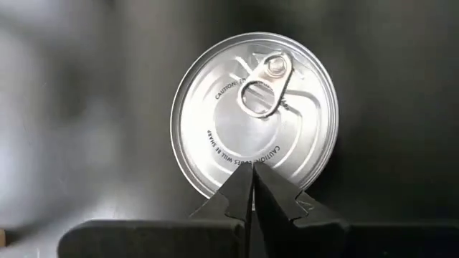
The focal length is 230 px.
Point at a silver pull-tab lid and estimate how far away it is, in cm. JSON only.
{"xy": [271, 74], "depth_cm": 12.4}
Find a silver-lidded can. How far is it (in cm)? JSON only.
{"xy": [267, 122], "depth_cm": 12.3}
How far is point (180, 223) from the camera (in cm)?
3.5
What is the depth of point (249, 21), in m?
0.148
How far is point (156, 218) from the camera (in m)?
0.163
